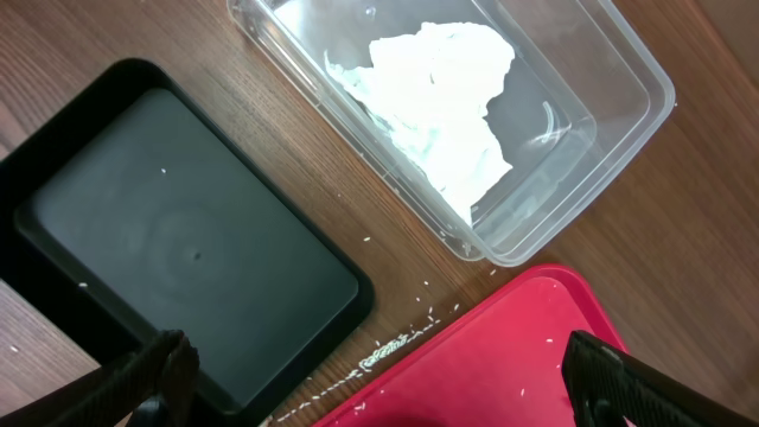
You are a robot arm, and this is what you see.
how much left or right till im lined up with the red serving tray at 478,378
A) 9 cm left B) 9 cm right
B) 9 cm right
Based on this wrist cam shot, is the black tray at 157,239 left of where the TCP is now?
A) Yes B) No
A) Yes
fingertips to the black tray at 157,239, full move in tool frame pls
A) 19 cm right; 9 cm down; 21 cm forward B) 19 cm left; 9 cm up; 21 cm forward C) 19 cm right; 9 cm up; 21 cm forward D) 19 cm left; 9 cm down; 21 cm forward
D) 19 cm left; 9 cm down; 21 cm forward
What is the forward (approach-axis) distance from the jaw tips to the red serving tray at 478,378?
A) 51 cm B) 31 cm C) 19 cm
C) 19 cm
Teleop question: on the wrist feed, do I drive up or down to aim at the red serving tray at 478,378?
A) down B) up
A) down
